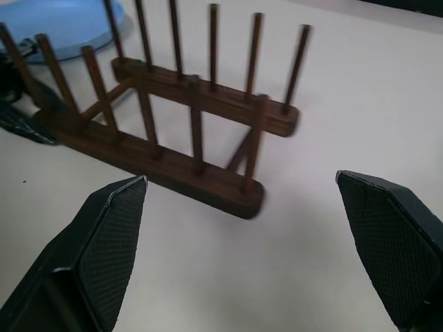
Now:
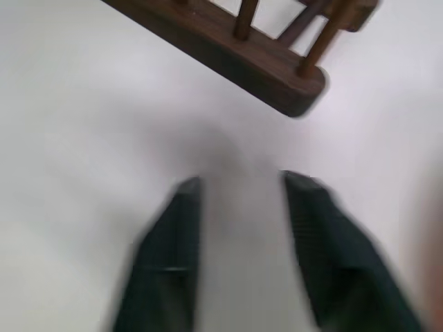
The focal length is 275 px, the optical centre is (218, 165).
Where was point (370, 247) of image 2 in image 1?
on the gripper
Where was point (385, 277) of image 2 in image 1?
on the gripper
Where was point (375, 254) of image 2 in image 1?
on the gripper
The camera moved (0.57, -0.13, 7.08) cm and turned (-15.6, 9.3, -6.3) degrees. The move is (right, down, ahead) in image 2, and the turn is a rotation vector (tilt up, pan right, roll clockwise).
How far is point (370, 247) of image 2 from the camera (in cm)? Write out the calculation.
Match in image 1: it moves with the camera, so can't triangulate
Estimated depth ≈ 6.4 cm
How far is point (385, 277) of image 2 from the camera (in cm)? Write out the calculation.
Match in image 1: it moves with the camera, so can't triangulate
Estimated depth ≈ 6.0 cm
